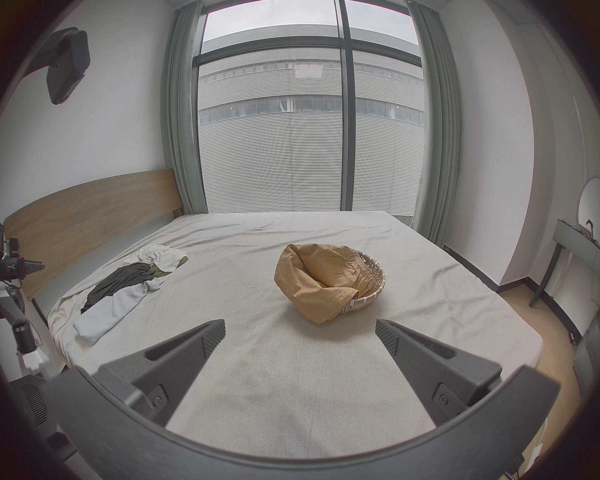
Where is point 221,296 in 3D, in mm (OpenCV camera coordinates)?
(-246, 176, 463)

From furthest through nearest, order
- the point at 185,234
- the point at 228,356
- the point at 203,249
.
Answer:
the point at 185,234
the point at 203,249
the point at 228,356

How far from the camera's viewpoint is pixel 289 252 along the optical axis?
0.44m

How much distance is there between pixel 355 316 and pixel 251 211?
4.540 ft

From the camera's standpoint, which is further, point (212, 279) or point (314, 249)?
point (212, 279)

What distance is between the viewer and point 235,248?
755 mm

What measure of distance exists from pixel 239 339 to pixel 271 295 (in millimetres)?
163

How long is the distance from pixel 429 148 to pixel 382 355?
1.61 metres

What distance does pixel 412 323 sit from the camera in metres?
0.33

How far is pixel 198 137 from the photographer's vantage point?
1251 millimetres

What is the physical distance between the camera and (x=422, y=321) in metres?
0.33

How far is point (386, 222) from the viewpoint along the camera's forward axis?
108.5 cm

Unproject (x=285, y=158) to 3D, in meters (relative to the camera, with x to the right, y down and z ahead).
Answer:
(-0.124, -0.728, 1.355)

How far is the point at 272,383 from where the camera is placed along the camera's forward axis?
240 millimetres

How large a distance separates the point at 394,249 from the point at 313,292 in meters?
0.56

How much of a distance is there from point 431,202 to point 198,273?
5.941ft

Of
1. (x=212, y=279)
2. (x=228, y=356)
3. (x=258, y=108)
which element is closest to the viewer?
(x=228, y=356)

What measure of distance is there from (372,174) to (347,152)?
0.939ft

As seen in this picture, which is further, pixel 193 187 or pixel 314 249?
pixel 193 187

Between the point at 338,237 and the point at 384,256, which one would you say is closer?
the point at 384,256

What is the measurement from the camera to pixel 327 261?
1.559ft

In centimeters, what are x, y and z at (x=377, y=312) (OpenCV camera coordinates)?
(20.5, 19.1, 38.2)

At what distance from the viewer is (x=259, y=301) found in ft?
1.47
